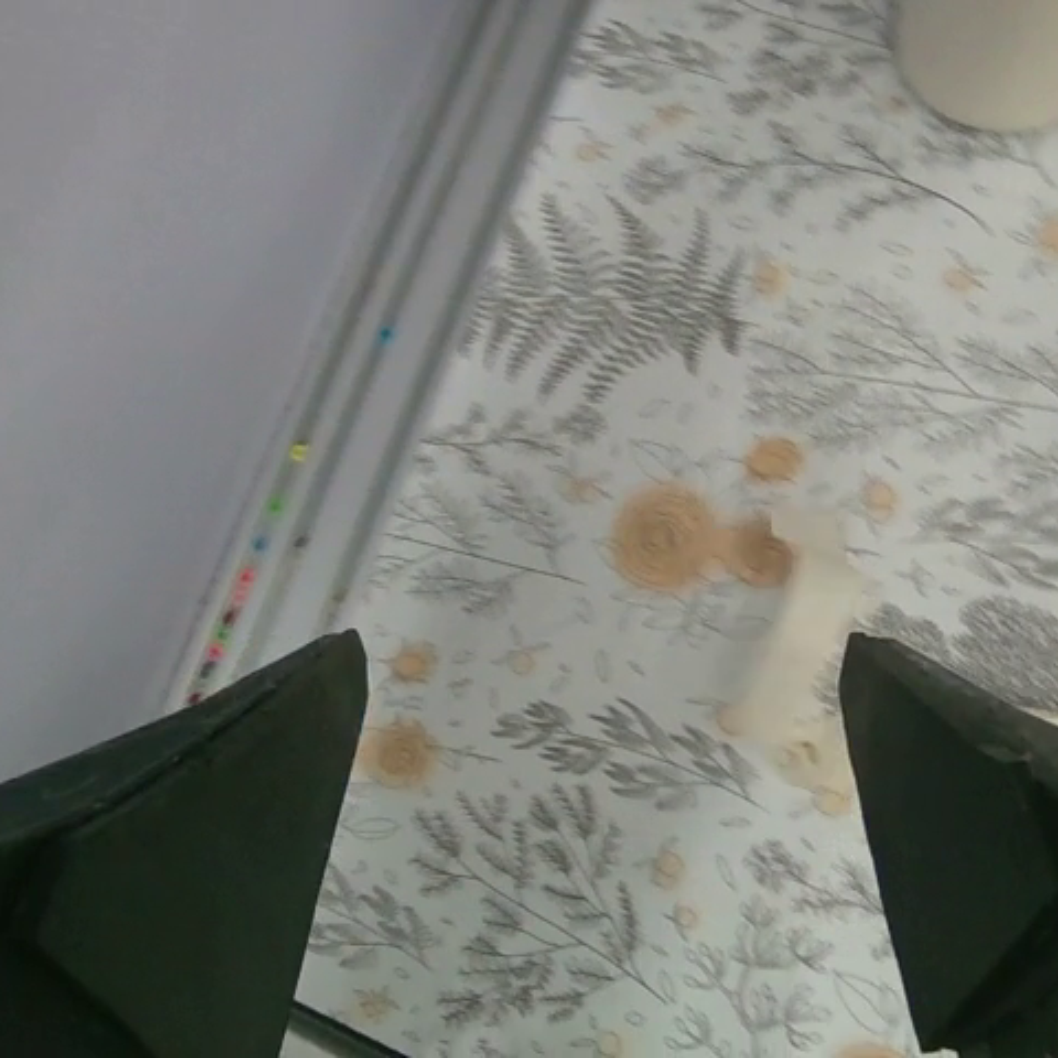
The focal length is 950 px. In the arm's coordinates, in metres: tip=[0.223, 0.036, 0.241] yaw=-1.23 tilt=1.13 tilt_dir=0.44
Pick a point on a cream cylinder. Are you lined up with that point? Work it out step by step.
Cream cylinder: at (1012, 65)
Spot straight below the gripper: (716, 729)
Error right in the picture ~ 0.122 m
Error up in the picture ~ 0.246 m
Picture right, in the arm's axes = (cos(yaw), sin(yaw)) = (cos(-1.23), sin(-1.23)) = (0.334, -0.942)
Picture up, in the arm's axes = (-sin(yaw), cos(yaw)) = (0.942, 0.334)
Move = error right * picture right + error up * picture up = 0.122 * (0.334, -0.942) + 0.246 * (0.942, 0.334) = (0.272, -0.033) m
New position = tip + move = (0.223, 0.036) + (0.272, -0.033) = (0.495, 0.003) m
Length of the move = sqrt(0.272**2 + (-0.033)**2) = 0.274 m
Lined up (within 0.02 m)? 0.274 >= 0.02, so no
